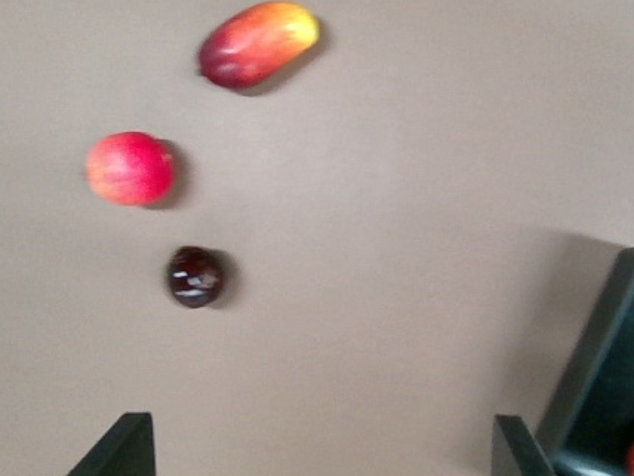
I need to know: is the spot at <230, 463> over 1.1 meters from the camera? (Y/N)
N
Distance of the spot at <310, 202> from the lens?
About 0.58 meters.
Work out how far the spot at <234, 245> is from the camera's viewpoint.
Close to 0.61 meters.
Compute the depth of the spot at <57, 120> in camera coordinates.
Somewhere near 0.65 meters.
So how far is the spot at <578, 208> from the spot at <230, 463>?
Approximately 0.44 meters.
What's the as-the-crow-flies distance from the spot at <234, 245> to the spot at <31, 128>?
That's roughly 0.27 meters.
